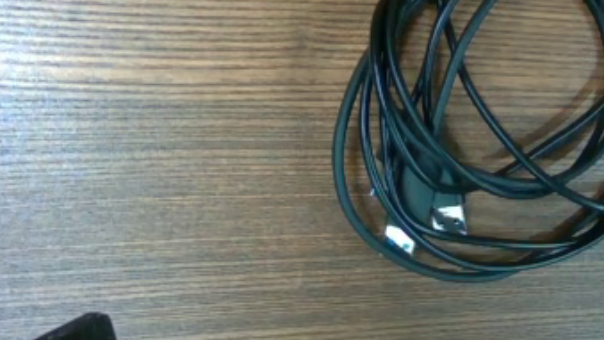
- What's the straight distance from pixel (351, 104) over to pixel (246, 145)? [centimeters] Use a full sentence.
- A straight line from pixel (351, 104) to pixel (246, 145) would be 4.2 centimeters long.
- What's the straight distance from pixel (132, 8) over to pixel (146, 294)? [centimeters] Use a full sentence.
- A straight line from pixel (132, 8) to pixel (146, 294) would be 9.9 centimeters long.
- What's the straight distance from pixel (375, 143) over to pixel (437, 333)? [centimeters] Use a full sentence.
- A straight line from pixel (375, 143) to pixel (437, 333) would be 7.8 centimeters long.
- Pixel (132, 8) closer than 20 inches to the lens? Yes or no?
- yes
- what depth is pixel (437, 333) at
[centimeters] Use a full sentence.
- Measured from the camera, pixel (437, 333) is 22.0 centimeters away.
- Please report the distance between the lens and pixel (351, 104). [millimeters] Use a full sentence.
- In this image, the depth of pixel (351, 104) is roughly 196 millimeters.
